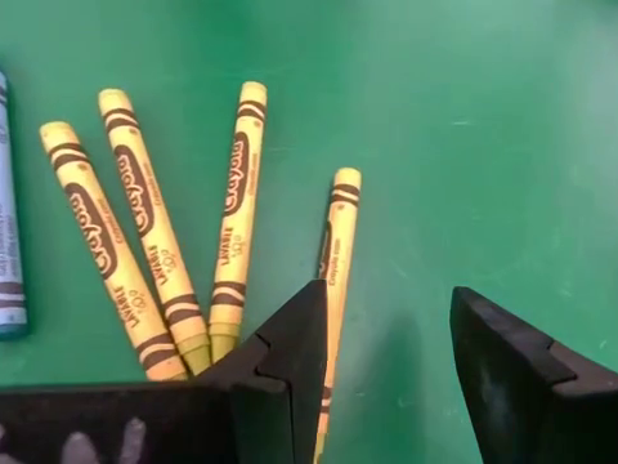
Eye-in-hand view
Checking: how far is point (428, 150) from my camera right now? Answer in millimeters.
161 millimeters
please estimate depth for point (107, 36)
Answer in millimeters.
150 millimeters
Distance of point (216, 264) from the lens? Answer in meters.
0.122 meters
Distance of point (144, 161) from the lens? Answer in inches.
5.0 inches
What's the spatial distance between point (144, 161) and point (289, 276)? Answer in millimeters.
54 millimeters
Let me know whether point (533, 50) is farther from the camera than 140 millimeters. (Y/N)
Y
